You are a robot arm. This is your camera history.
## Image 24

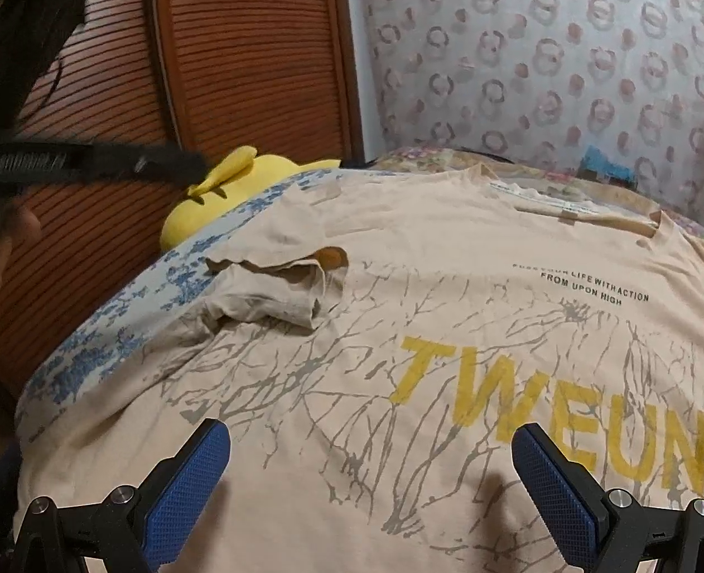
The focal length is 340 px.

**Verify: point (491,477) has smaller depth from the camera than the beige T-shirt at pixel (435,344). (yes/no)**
yes

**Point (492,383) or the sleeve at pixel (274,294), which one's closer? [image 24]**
point (492,383)

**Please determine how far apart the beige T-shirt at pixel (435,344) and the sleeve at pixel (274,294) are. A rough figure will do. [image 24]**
111 millimetres

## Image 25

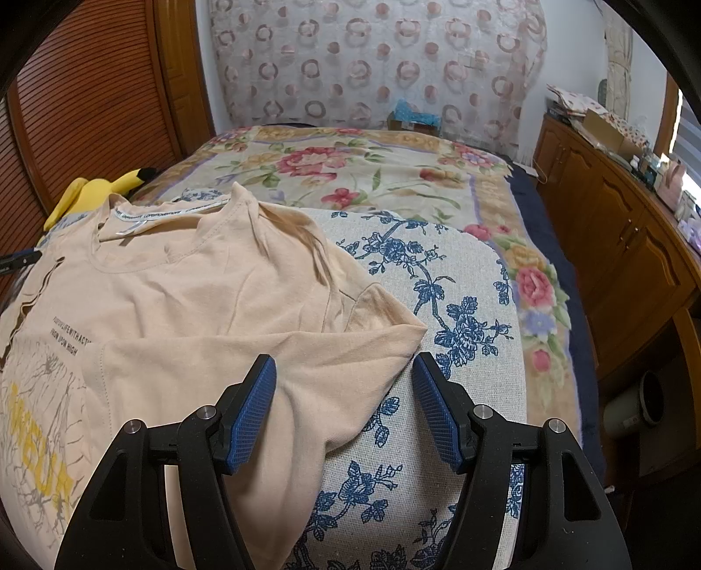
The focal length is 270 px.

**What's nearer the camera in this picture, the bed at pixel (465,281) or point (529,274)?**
the bed at pixel (465,281)

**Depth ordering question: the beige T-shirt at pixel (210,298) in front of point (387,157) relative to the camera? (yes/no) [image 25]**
yes

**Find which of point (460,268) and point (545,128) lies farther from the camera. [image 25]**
point (545,128)

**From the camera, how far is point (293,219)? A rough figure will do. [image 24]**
317 millimetres

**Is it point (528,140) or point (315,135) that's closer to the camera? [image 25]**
point (315,135)

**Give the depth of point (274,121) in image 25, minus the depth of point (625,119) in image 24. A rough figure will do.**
437 millimetres

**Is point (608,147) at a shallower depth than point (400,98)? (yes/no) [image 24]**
yes

